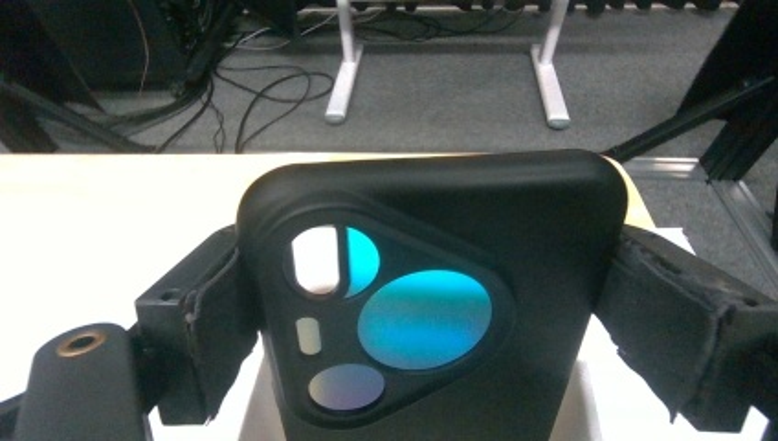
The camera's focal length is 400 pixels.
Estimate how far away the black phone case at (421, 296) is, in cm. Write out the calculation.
Real size ≈ 7.2 cm
Opposite edges: (260, 298), (599, 294)
Size in pixels = √((599 − 260)² + (298 − 294)²) = 339 px
Distance from the camera = focal length × real size ÷ size in pixels = 400 × 7.2 ÷ 339 = 8.5 cm
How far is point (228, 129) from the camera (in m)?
1.388
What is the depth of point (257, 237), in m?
0.074
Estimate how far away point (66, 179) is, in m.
0.337
